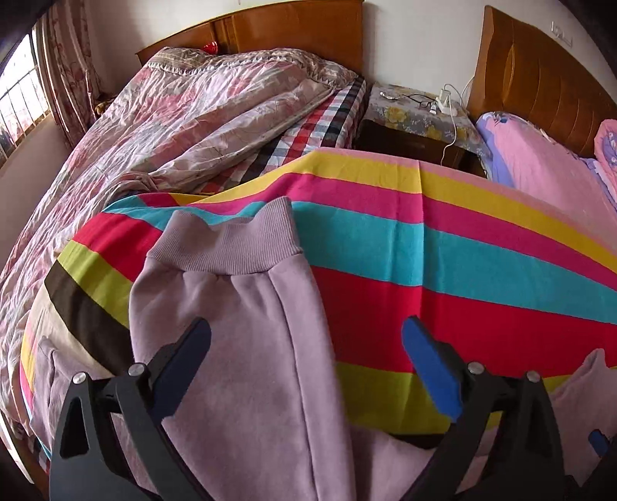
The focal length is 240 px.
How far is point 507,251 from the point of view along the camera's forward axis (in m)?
0.182

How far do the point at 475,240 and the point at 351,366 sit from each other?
169 mm

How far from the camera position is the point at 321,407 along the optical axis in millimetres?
114

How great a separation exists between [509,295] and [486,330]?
49 mm

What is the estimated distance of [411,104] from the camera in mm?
814

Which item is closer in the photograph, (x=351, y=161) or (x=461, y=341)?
(x=461, y=341)

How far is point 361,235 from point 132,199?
0.353 m

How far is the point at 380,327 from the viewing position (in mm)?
160

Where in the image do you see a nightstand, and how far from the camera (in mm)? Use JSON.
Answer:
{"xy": [420, 112], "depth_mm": 773}

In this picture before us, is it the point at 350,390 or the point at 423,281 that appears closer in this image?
the point at 350,390

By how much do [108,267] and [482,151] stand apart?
1.161 metres

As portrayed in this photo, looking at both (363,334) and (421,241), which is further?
(421,241)

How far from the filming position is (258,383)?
0.130 meters

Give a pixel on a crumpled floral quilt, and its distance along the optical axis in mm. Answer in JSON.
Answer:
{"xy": [185, 115], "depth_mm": 767}

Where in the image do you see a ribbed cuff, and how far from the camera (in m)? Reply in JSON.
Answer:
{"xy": [228, 246], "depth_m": 0.197}

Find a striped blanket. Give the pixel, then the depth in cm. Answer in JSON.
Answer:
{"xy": [424, 239], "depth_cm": 19.6}

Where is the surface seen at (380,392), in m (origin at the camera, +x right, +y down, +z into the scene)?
(0.049, 0.094, 0.134)

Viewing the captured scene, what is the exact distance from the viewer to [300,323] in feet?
0.492

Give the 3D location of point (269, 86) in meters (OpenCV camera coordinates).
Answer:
(-0.140, -0.608, 0.706)

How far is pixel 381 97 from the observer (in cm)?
85.2

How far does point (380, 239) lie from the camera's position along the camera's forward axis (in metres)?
0.200
